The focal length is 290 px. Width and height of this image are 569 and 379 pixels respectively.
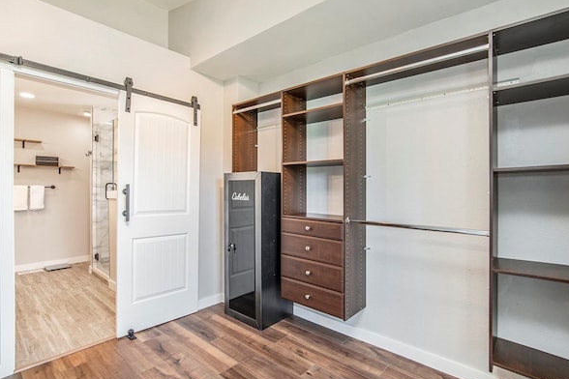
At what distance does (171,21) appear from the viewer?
3484 millimetres

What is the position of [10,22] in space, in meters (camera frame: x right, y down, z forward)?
(-1.91, -1.17, 2.05)

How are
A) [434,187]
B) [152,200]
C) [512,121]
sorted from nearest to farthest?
[512,121]
[434,187]
[152,200]

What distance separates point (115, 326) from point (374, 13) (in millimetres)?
3434

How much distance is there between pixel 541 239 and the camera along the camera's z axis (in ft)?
5.51

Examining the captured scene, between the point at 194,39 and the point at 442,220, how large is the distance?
117 inches

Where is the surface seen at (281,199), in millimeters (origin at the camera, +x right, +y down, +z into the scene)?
(-30, 95, 2694)

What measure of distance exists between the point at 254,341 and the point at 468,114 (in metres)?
2.46

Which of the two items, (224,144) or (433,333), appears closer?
(433,333)

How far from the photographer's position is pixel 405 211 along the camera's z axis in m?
2.25

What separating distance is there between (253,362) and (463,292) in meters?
1.63

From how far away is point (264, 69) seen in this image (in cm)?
303

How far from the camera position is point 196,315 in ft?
9.94

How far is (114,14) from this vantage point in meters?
3.15

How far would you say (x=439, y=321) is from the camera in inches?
82.1

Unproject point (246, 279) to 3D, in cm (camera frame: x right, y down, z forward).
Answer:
(-38, 90, 287)

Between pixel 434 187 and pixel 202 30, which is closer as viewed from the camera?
pixel 434 187

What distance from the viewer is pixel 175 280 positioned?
2.95 metres

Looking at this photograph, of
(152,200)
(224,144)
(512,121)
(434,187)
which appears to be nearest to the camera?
(512,121)

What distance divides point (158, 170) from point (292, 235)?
4.77ft

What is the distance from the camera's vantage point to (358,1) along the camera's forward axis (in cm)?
187

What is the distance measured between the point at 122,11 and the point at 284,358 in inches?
152
